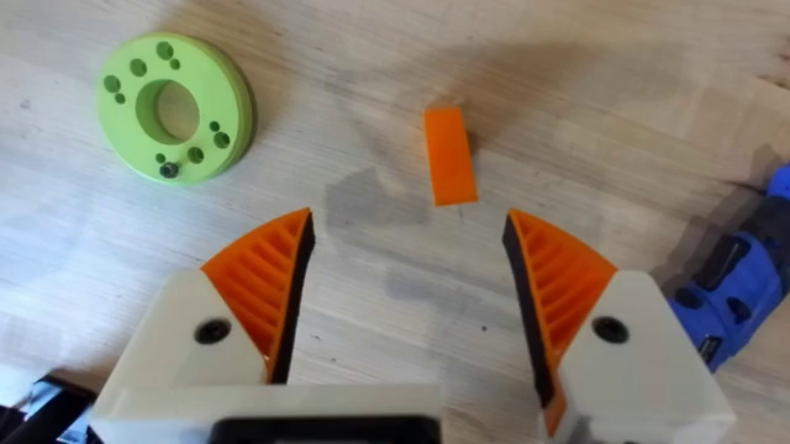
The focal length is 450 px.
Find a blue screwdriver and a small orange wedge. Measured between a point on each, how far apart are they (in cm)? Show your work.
Blue screwdriver: pixel (741, 278), depth ≈ 25.7 cm
Small orange wedge: pixel (449, 156), depth ≈ 21.6 cm
Difference across the image ≈ 18.2 cm
Depth difference = 25.7 - 21.6 = 4.1 cm
Straight-line distance = √(difference across the image² + depth difference²) = √(18.2² + 4.1²) = 18.7 cm
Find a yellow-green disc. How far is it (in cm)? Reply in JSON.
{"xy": [175, 110], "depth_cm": 28.3}
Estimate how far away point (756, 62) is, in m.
0.256
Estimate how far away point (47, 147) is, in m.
0.297
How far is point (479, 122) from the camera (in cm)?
27.5
